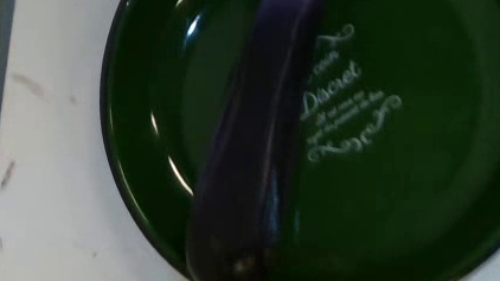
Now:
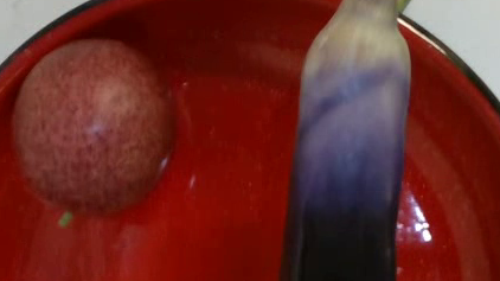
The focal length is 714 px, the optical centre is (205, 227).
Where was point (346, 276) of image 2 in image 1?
out of view
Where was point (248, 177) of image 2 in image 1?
out of view
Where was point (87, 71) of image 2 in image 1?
out of view
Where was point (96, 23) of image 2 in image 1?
out of view
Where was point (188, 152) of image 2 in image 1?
out of view
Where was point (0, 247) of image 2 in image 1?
out of view
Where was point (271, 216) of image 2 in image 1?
out of view
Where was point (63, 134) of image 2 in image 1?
out of view
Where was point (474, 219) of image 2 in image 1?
out of view
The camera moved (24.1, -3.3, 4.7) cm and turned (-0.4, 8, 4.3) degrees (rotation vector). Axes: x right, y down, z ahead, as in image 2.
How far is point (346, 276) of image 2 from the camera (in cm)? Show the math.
In image 1: out of view, so can't triangulate
Depth ≈ 15.7 cm
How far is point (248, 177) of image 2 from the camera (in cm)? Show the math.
In image 1: out of view, so can't triangulate
Depth ≈ 29.6 cm
